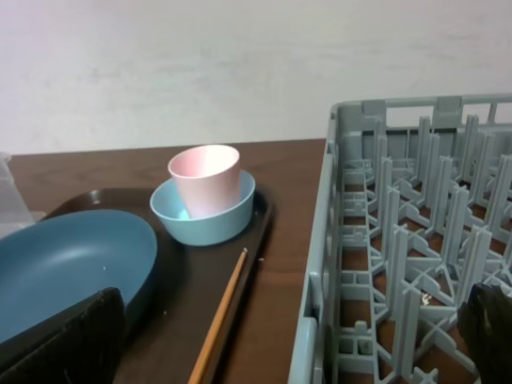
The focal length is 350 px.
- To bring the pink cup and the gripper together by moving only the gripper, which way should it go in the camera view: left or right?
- Left
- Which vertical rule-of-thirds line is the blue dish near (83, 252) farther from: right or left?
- Right
